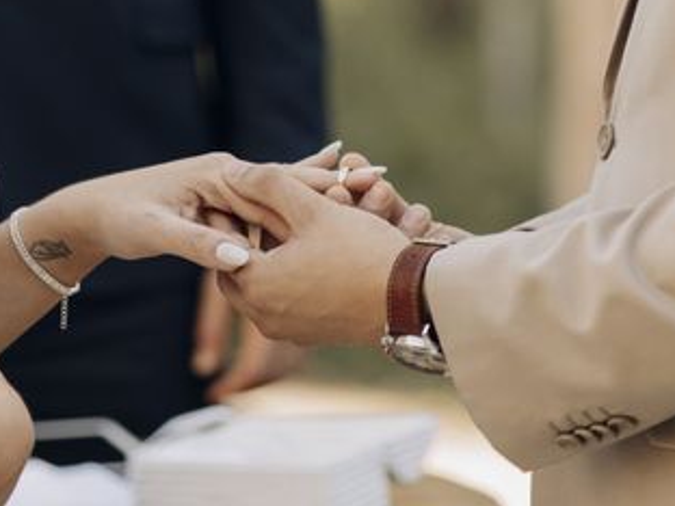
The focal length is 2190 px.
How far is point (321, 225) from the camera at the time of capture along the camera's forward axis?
2034mm

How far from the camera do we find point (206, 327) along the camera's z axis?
3.40 m

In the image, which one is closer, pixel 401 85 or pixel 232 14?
pixel 232 14

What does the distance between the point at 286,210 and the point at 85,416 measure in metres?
1.35

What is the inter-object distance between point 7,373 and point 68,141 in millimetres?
372

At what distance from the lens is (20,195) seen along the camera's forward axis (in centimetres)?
335

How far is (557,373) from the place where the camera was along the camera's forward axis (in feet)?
6.05

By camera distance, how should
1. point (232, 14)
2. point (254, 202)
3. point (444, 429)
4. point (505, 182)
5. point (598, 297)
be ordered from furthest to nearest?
point (505, 182)
point (444, 429)
point (232, 14)
point (254, 202)
point (598, 297)

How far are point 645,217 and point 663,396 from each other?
5.9 inches

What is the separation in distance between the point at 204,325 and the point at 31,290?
1112mm

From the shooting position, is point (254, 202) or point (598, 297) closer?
point (598, 297)

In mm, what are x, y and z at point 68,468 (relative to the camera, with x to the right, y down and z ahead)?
(-368, 294, 3003)

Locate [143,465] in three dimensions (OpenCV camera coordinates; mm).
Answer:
(-237, 261, 2691)

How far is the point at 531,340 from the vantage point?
1843 mm

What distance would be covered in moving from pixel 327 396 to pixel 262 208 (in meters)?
8.94

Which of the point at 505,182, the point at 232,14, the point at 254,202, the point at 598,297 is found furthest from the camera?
the point at 505,182

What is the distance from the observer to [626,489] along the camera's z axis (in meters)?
1.96

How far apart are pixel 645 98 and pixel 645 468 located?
1.08 ft

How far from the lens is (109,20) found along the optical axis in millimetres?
3400

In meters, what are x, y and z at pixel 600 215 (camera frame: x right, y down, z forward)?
(0.22, -0.03, 1.84)

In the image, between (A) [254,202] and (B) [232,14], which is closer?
(A) [254,202]

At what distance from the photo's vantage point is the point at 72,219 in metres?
2.27

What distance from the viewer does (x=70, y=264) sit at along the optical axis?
7.53 ft
